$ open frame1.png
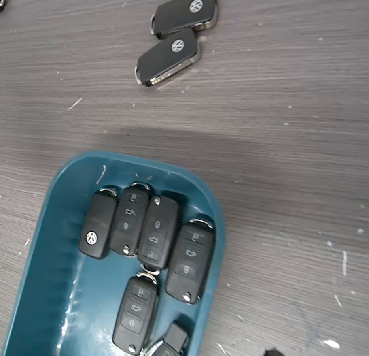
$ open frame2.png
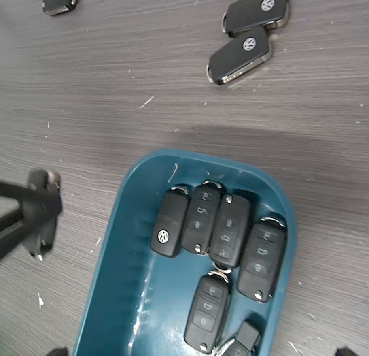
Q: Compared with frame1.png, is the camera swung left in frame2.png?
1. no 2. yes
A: 2
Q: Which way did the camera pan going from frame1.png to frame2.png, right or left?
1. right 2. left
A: 2
